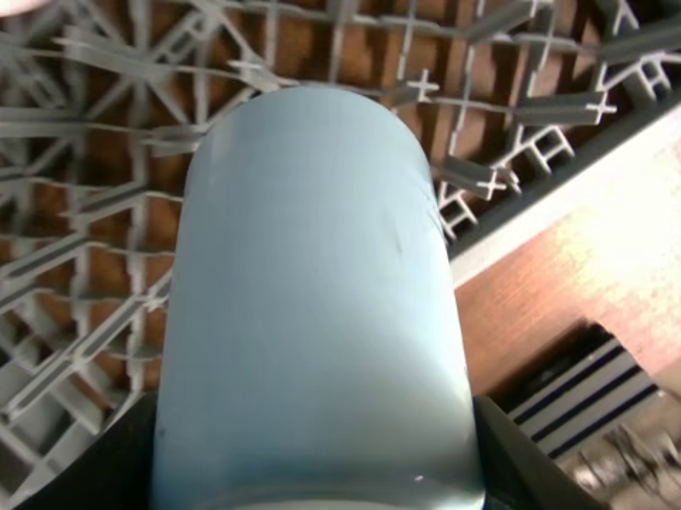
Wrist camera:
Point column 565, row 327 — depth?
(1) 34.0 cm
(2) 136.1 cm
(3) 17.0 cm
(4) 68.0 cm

1

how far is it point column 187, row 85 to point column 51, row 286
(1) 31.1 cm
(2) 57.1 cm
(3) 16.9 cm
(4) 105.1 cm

3

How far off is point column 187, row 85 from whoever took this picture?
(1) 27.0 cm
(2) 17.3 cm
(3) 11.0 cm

1

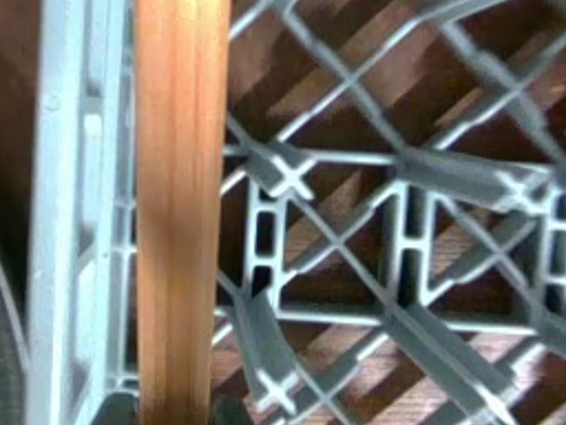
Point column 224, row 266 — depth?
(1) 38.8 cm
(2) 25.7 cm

2

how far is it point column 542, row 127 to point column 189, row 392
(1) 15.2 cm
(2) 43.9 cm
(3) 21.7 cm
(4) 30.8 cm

3

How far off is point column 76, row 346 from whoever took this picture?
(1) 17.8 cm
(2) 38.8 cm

1

